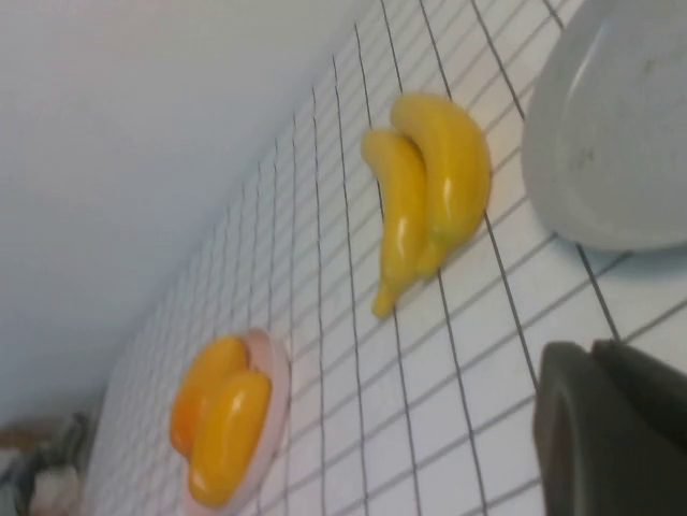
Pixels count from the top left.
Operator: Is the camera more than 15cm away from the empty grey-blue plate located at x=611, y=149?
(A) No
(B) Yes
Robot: B
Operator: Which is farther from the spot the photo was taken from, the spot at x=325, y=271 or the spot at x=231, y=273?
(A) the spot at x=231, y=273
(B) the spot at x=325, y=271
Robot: A
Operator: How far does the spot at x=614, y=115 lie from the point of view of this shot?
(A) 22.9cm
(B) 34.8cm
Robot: B
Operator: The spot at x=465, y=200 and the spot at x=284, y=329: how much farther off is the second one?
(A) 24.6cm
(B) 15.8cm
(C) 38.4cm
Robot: A
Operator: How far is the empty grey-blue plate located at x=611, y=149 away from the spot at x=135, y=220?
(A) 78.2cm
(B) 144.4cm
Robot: A
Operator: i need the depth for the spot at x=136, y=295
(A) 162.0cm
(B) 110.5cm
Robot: B
